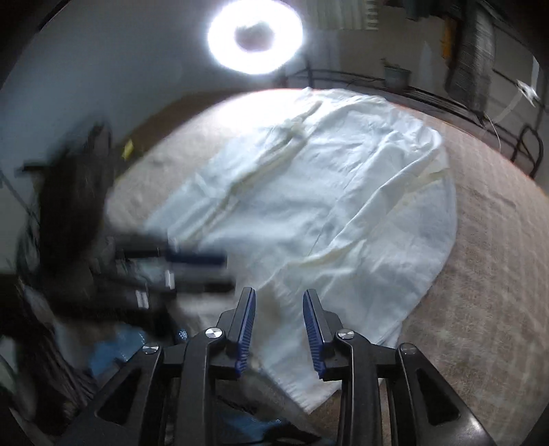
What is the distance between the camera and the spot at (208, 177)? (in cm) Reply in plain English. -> Somewhere near 32.0 centimetres.
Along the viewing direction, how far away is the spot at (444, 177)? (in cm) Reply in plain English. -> Estimated at 21.3 centimetres.
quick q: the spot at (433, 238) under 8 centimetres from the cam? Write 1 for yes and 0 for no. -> 0
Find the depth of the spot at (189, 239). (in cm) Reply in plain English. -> 25.2 centimetres from the camera.
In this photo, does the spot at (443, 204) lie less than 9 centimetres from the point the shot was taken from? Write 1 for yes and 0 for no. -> 0
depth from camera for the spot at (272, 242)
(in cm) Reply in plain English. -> It's roughly 22.1 centimetres from the lens.
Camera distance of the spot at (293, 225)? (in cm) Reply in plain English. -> Roughly 22.6 centimetres from the viewpoint.
